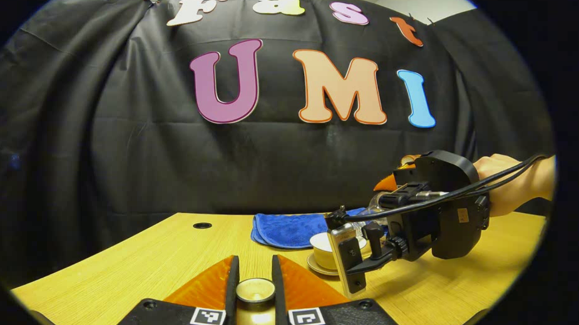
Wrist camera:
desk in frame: Yes.
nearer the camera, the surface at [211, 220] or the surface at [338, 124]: The surface at [211, 220].
